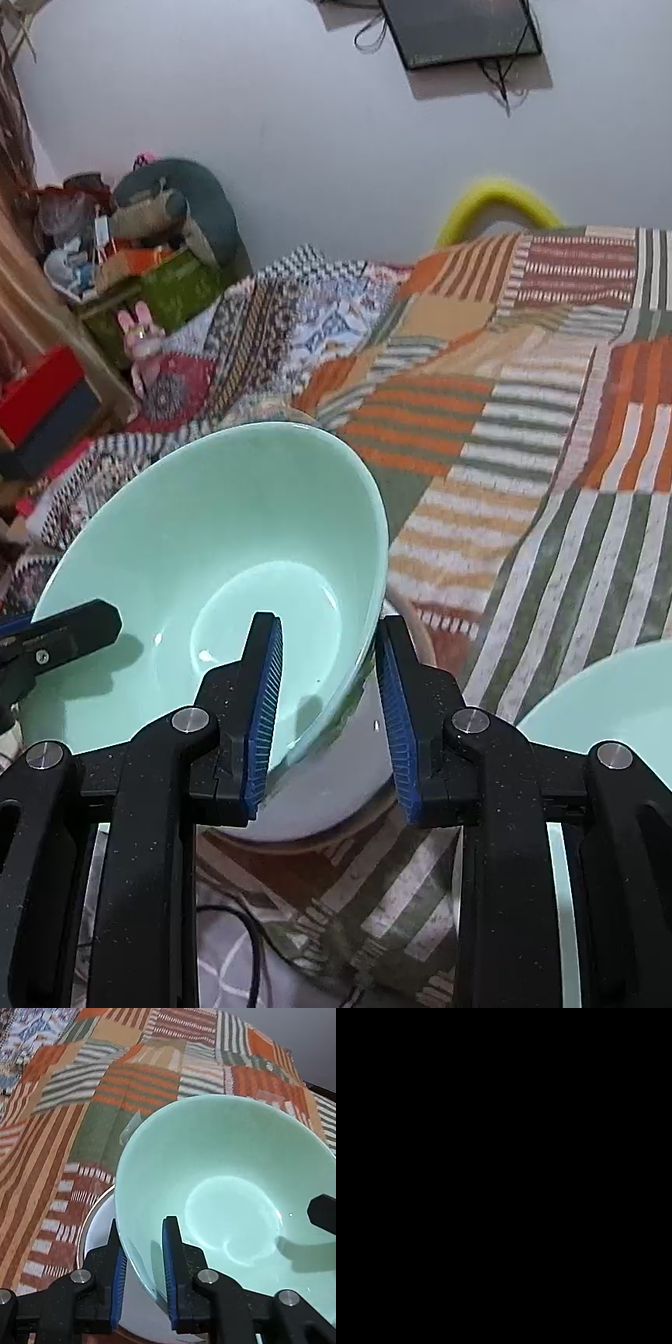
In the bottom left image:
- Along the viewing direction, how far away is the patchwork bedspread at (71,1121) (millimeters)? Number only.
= 323
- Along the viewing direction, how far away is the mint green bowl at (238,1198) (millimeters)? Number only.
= 170
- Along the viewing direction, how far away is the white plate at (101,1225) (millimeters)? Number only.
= 193
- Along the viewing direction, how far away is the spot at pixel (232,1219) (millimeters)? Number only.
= 163
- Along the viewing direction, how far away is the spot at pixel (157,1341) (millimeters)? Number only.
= 159
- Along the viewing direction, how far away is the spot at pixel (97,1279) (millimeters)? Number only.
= 79
